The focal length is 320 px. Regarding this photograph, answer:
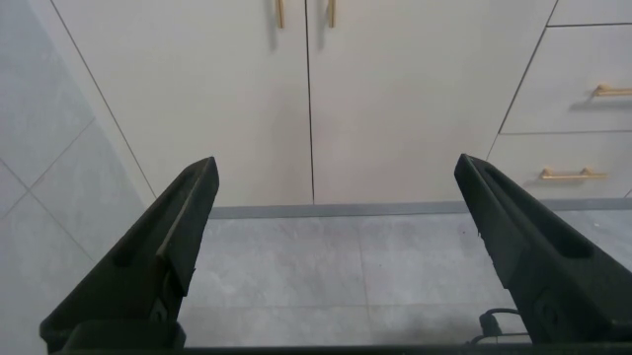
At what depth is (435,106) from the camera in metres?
0.68

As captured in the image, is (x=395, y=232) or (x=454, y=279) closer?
(x=454, y=279)

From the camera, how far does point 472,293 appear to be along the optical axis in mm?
805

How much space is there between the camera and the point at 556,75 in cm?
63.2

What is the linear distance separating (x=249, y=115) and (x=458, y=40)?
17.16 inches

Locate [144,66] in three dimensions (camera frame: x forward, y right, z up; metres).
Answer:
(0.610, -0.328, 0.222)

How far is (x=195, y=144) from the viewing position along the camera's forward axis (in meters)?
0.74

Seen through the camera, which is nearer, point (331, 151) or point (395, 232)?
point (331, 151)

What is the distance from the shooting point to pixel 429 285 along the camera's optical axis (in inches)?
32.32

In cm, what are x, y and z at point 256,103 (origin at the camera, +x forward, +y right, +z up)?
(67.0, -12.3, 16.5)

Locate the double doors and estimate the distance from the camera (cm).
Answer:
(311, 94), 65.7 cm

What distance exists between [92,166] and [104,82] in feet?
0.59

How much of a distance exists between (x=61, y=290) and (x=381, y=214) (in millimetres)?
805

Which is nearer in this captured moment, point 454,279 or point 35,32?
point 35,32

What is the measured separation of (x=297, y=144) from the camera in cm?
75.0

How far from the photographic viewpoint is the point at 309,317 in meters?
0.78

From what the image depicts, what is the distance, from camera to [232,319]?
780mm

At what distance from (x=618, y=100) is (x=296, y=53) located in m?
0.70
